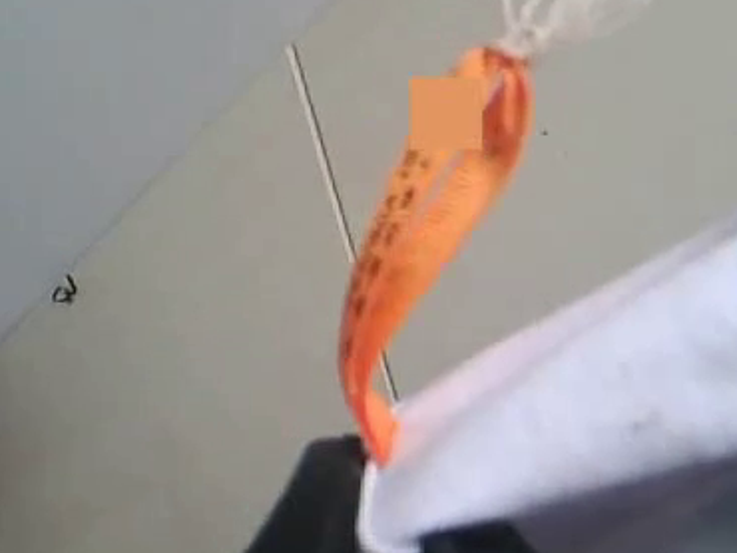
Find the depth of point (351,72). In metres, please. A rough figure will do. 0.68 metres.
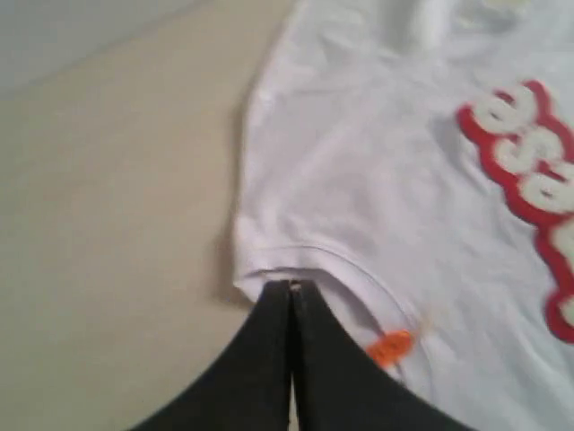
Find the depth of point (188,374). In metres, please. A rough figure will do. 0.31 metres.
